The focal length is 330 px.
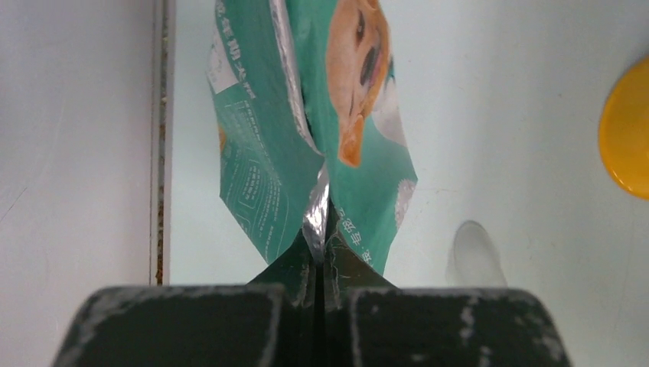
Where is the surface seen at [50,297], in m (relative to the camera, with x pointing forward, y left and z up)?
(0.311, 0.264, -0.108)

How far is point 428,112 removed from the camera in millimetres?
447

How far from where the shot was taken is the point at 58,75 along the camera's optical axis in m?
0.298

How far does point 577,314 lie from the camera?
50.0 centimetres

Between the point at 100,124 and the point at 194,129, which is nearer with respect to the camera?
the point at 100,124

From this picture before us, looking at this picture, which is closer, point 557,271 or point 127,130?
point 127,130

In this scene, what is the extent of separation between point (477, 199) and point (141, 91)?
485 millimetres

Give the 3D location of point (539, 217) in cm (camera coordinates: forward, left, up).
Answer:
(47.5, -30.9, -4.8)

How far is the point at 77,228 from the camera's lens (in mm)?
339

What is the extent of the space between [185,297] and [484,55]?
500 millimetres

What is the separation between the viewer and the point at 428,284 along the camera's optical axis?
483 mm

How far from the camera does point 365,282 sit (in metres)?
0.080

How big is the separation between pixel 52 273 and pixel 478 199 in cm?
50.8

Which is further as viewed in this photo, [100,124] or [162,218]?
[162,218]

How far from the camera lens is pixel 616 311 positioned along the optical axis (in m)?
0.502

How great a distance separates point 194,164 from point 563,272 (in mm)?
560

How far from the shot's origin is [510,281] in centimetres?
48.7

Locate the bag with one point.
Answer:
[305,138]
